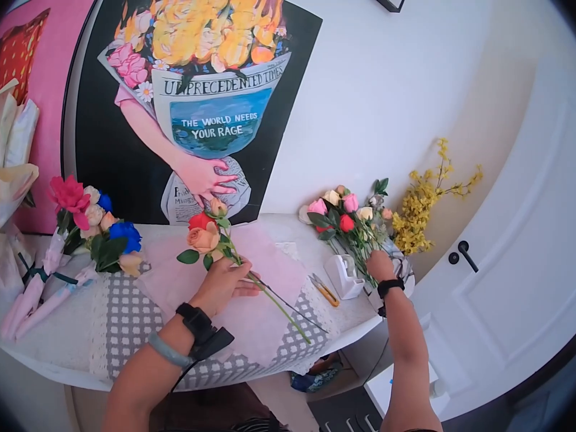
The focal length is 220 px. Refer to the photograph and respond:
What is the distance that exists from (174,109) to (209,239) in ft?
0.83

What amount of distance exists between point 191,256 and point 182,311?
92mm

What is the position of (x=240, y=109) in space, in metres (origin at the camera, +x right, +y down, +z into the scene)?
(-0.094, -0.213, 0.398)

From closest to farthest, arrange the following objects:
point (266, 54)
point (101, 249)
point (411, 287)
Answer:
point (101, 249) → point (266, 54) → point (411, 287)

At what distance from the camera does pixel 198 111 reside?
1.195ft

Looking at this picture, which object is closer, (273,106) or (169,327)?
(169,327)

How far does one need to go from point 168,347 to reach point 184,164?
34.5 centimetres

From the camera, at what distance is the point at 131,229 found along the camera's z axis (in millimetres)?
301

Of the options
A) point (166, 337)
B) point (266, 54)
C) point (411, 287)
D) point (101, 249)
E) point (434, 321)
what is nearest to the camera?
point (166, 337)

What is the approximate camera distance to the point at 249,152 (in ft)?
1.52

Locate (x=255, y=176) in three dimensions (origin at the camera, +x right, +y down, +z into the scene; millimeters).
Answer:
(-76, -92, 502)

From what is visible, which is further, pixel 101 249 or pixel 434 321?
pixel 434 321

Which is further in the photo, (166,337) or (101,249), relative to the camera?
(101,249)

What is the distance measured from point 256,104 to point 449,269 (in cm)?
91.2

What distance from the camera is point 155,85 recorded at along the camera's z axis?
0.969 ft

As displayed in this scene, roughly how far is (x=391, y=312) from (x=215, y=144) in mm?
495

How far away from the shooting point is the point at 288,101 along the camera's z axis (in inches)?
16.79

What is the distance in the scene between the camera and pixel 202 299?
0.943ft

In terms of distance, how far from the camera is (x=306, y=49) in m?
0.37

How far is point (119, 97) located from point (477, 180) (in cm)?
118.2

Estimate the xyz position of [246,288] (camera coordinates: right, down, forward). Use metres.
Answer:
(-0.073, 0.129, 0.372)

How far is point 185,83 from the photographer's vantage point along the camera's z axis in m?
0.32

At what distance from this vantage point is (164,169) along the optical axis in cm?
40.1
